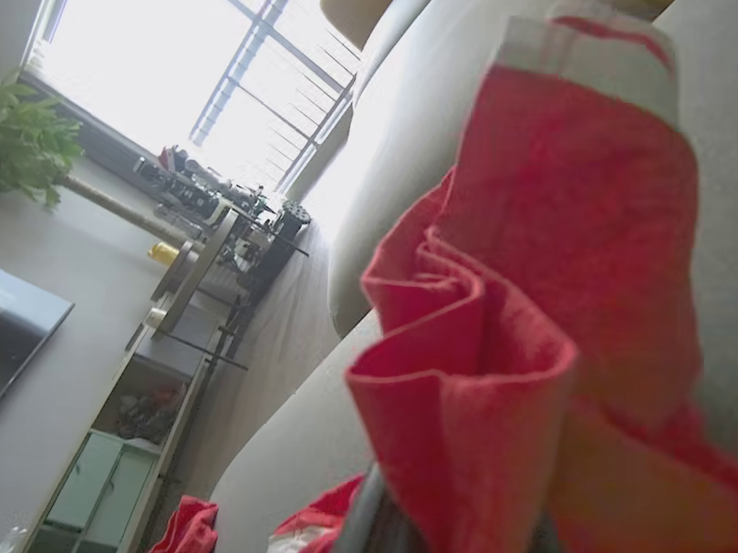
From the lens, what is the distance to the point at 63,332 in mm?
2633

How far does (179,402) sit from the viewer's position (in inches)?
96.72

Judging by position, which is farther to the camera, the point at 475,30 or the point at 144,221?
the point at 144,221

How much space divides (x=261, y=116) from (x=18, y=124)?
4.511 ft

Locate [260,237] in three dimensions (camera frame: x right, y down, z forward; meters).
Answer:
(-0.644, -0.238, 2.887)

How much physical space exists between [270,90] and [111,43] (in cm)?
100.5

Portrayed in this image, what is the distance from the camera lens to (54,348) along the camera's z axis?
8.390 ft

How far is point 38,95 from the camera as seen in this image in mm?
3280

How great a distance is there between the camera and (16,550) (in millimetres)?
1690

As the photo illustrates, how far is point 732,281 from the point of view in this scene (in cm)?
14.0

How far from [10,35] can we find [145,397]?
7.708 feet

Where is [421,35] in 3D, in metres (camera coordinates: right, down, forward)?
(0.133, -0.604, 1.124)

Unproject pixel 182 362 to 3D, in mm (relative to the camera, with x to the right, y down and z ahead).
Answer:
(-946, 444, 2495)

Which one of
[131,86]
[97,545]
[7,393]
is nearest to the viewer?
[97,545]

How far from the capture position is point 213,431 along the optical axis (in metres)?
2.211

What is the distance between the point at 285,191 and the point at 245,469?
3.276 metres

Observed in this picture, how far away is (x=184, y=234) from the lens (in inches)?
123.64

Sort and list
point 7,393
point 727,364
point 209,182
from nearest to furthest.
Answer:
point 727,364, point 7,393, point 209,182

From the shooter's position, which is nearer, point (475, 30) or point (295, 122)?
point (475, 30)

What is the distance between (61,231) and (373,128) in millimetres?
2697

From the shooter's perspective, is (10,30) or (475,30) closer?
(475,30)

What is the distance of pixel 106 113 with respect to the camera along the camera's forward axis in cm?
341.7

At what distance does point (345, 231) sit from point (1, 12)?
3.357 m
